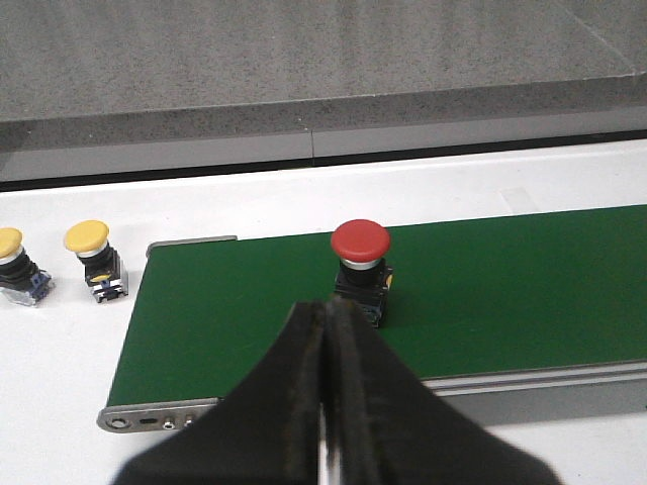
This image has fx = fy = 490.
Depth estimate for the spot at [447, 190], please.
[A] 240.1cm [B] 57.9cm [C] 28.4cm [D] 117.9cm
[B] 57.9cm
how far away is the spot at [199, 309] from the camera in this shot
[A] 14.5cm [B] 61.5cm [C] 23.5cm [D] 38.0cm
[D] 38.0cm
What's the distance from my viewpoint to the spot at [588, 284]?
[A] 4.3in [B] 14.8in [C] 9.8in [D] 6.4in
[B] 14.8in
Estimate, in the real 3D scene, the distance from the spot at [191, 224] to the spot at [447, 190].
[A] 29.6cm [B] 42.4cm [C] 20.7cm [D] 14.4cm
[A] 29.6cm
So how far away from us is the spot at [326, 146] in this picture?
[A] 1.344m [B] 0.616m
[B] 0.616m
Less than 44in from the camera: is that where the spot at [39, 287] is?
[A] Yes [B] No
[A] Yes
